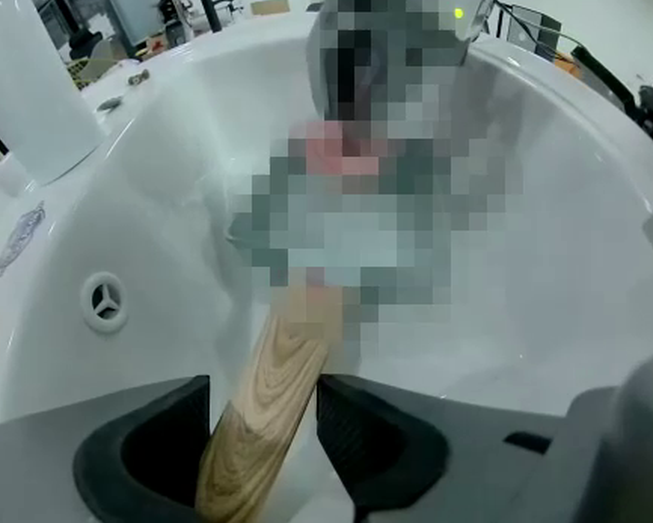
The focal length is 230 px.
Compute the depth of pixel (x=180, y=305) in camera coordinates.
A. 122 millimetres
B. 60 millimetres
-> A
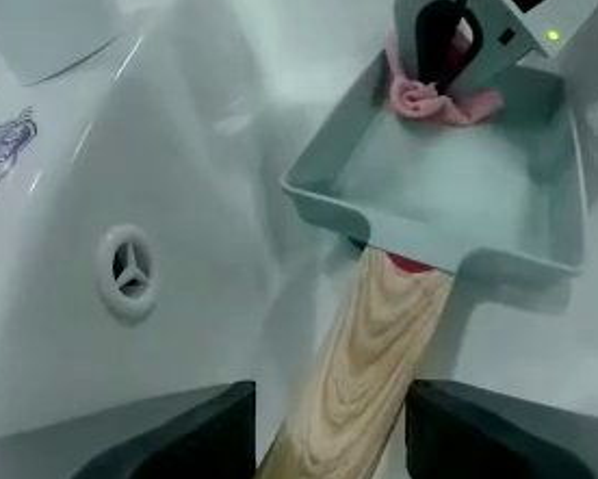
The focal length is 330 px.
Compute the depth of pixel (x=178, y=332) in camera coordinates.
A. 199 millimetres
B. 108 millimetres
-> B
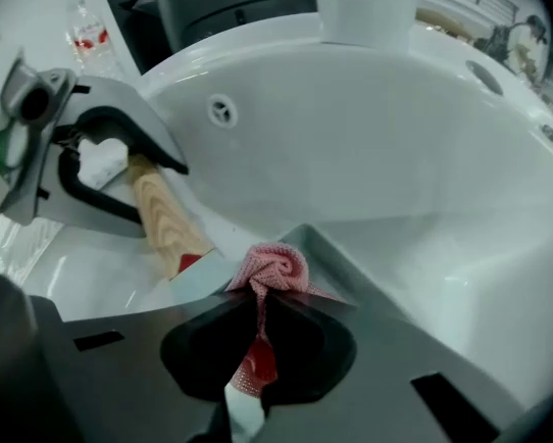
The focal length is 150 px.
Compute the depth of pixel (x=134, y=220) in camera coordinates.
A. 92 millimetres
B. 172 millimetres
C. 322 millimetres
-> A
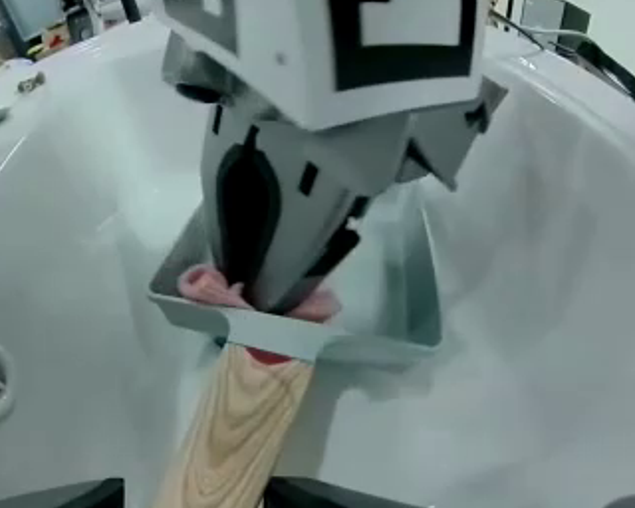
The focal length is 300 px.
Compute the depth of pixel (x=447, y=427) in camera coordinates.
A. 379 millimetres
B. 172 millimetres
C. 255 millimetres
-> B
